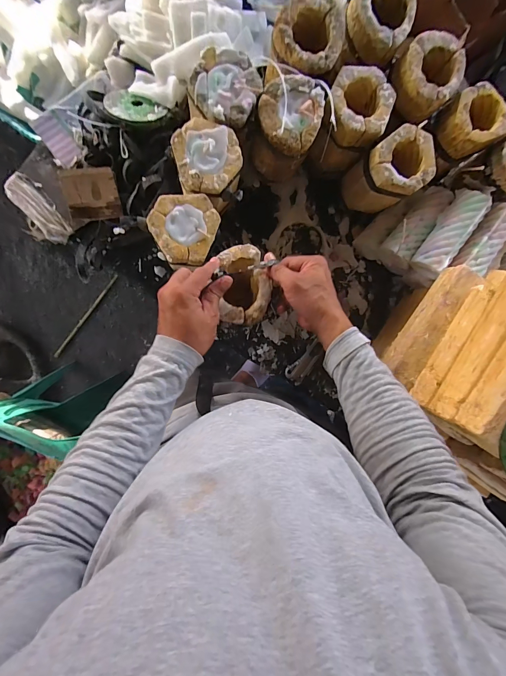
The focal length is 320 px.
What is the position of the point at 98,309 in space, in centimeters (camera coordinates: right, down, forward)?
(-59.1, -11.0, 123.4)

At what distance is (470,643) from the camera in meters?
0.166

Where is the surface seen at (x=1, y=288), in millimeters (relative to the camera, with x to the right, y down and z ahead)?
(-921, -180, 1182)

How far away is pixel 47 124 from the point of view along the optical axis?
0.517 meters

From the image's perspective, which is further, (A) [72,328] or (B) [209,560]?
(A) [72,328]

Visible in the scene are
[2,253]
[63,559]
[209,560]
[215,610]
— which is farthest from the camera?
[2,253]

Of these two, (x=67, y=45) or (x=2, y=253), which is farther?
(x=2, y=253)

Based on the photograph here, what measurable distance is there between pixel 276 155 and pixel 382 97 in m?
0.162

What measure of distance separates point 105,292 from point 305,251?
90.8cm

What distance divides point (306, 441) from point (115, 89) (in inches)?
23.67

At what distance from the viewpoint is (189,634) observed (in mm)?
162

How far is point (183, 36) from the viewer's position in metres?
0.496

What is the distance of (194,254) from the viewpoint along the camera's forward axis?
437 mm

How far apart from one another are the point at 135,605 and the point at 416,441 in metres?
0.297

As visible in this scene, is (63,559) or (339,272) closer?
(63,559)

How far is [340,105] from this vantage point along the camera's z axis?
0.439m

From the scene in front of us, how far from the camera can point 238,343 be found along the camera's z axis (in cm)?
60.0

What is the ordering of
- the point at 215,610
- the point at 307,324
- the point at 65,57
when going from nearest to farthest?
the point at 215,610, the point at 307,324, the point at 65,57

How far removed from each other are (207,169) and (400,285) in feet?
1.359

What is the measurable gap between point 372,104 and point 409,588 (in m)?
0.568

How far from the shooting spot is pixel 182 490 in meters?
0.259

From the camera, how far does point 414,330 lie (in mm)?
474

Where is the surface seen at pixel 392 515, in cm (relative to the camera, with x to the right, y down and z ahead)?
(15.1, 19.1, 34.8)
